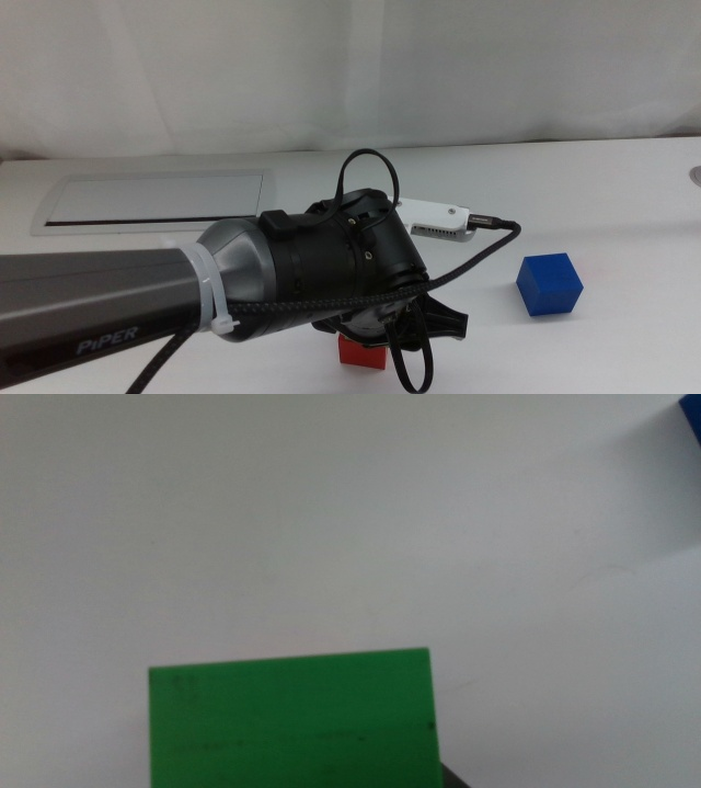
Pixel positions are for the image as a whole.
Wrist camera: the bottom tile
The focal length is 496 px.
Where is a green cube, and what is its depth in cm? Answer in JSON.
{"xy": [291, 721], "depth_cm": 8.4}
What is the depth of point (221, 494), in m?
0.173
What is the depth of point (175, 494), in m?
0.174
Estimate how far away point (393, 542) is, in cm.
16.6
